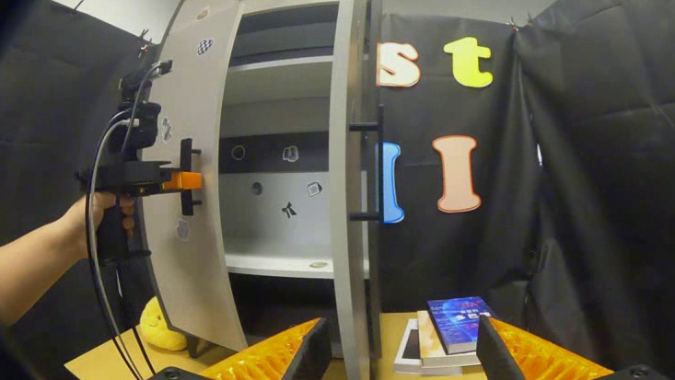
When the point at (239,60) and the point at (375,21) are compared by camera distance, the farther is the point at (239,60).
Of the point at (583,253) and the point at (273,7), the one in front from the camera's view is the point at (273,7).
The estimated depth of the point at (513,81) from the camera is 776 millimeters.
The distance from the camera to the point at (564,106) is 573 millimeters.
